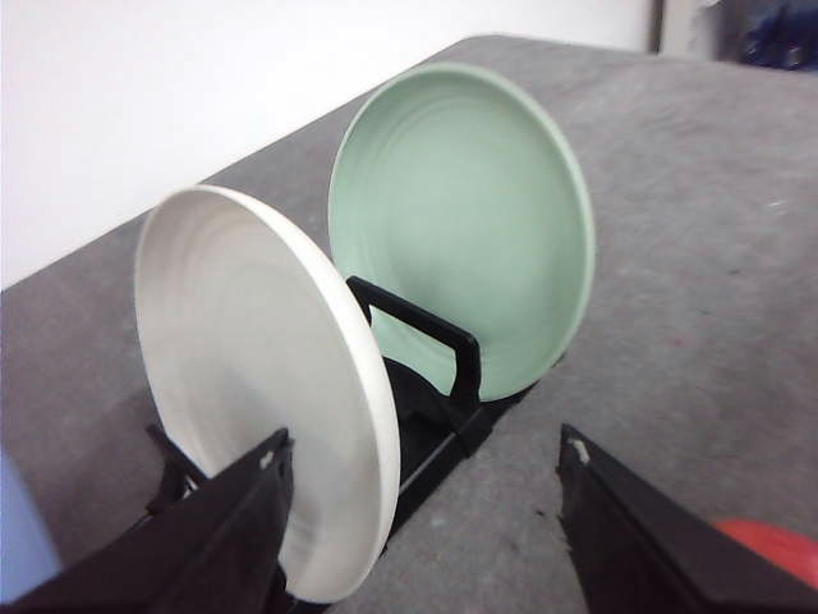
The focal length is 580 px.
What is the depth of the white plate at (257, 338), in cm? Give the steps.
Physical size: about 19.2 cm
Opposite edges: (149, 219), (389, 529)
Size in pixels = sqrt((389 - 149)^2 + (529 - 219)^2) = 392 px
Depth = focal length * physical size / size in pixels = 580 * 19.2 / 392 = 28.4 cm
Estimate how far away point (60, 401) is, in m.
0.44
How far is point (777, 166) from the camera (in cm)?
54.3
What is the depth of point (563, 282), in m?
0.33
